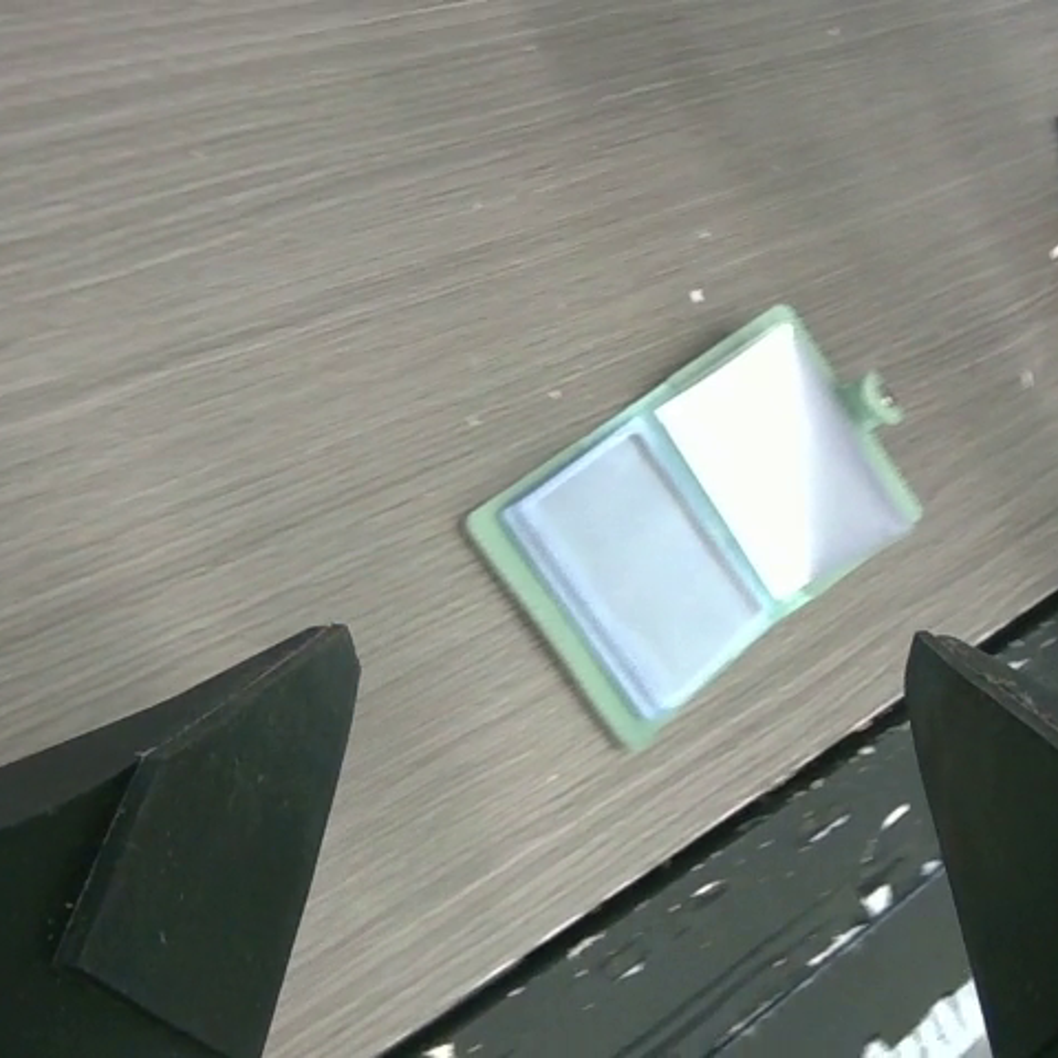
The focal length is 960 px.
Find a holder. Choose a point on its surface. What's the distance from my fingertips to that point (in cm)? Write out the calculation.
Where the fingertips would meet: at (625, 649), depth: about 14.9 cm
Holder: at (624, 662), depth: about 34.1 cm
Forward = object depth - fingertip depth = 34.1 - 14.9 = 19.2 cm
Right of the fingertips: about -0.4 cm
Down from the fingertips: about 2.9 cm
Total distance = sqrt(forward^2 + right^2 + down^2) = sqrt(19.2^2 + (-0.4)^2 + 2.9^2) = 19.4 cm
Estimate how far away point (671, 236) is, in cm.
39.7
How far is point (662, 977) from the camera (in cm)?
33.8
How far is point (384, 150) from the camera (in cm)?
35.0
